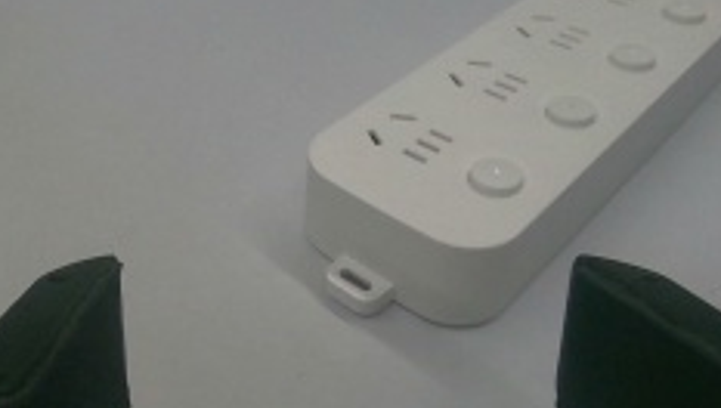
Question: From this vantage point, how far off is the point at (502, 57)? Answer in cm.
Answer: Approx. 24.0 cm.

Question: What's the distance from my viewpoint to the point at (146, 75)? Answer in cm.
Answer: Approx. 28.4 cm.

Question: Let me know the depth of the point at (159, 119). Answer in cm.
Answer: Approx. 26.1 cm.

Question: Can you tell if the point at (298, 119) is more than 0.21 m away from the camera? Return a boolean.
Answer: True

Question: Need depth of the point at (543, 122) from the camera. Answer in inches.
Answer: Approx. 8.4 in.

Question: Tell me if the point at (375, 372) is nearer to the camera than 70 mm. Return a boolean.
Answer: False

